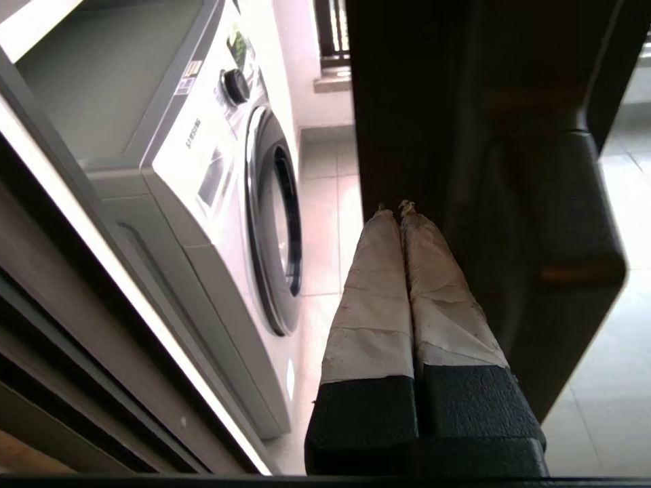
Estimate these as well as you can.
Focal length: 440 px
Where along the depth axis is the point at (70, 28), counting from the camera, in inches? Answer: roughly 33.4 inches
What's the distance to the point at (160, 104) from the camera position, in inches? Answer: roughly 24.5 inches
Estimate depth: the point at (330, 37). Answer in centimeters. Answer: roughly 184.7 centimeters
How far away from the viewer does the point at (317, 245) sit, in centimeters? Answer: roughly 158.8 centimeters
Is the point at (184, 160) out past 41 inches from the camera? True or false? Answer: false
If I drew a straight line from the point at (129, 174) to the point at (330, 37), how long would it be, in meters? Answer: roughly 1.554 meters
